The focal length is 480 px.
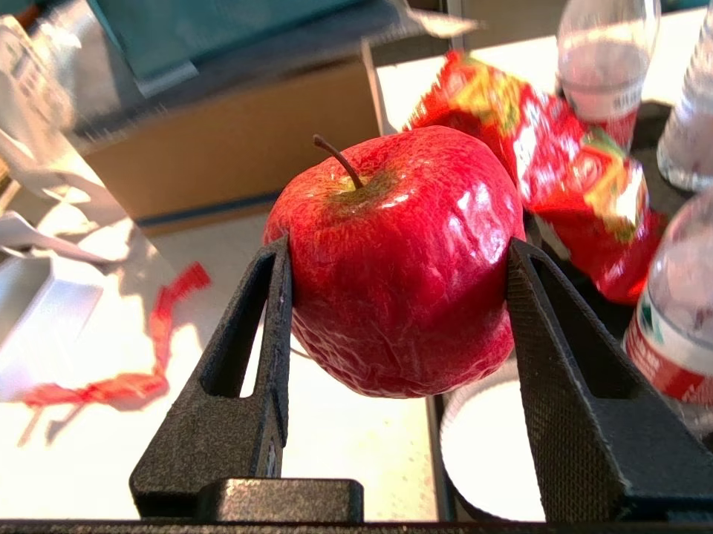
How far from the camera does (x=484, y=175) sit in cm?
10.9

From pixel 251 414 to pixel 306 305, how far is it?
0.04 metres

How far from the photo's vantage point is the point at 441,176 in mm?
106

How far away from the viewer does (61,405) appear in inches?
16.78

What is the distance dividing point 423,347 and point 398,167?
1.67 inches

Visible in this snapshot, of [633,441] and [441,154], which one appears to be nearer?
[633,441]

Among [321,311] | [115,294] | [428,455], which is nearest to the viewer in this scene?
[321,311]

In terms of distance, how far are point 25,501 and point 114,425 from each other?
8.3 centimetres

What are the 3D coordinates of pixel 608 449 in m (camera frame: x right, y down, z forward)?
(0.033, 0.024, 0.062)

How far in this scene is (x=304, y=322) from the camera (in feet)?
0.37

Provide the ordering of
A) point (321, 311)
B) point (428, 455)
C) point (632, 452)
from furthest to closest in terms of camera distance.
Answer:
1. point (428, 455)
2. point (321, 311)
3. point (632, 452)

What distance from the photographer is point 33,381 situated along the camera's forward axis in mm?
431

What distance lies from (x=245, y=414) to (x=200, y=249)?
1.539 ft

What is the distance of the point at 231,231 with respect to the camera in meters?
0.52

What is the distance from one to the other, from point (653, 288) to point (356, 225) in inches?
7.15

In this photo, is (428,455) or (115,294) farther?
(115,294)

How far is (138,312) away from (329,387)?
0.22 metres

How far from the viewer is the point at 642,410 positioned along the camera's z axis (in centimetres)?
6.7

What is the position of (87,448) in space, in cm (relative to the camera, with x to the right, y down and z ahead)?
(-22.5, 15.2, 39.6)

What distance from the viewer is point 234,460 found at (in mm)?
63

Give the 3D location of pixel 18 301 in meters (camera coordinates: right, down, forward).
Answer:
(-0.347, 0.035, 0.488)

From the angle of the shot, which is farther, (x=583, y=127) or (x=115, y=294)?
(x=115, y=294)

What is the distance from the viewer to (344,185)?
4.73 inches
